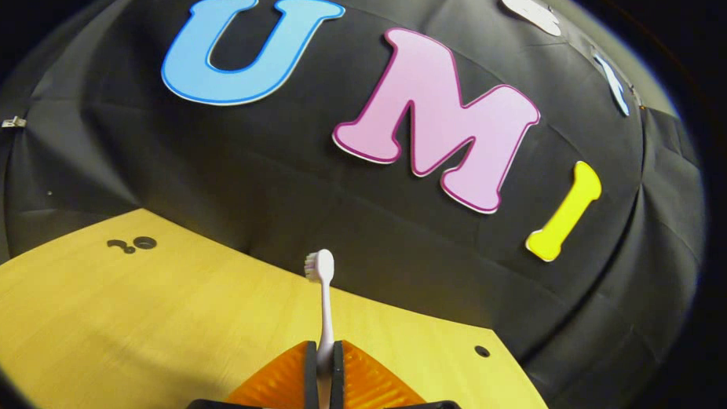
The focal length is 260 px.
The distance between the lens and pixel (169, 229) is 46 centimeters.
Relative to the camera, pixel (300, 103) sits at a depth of 39 centimeters.
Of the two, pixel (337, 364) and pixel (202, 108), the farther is pixel (202, 108).
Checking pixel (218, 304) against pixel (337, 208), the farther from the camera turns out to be pixel (337, 208).
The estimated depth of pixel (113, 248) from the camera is 29 centimeters.
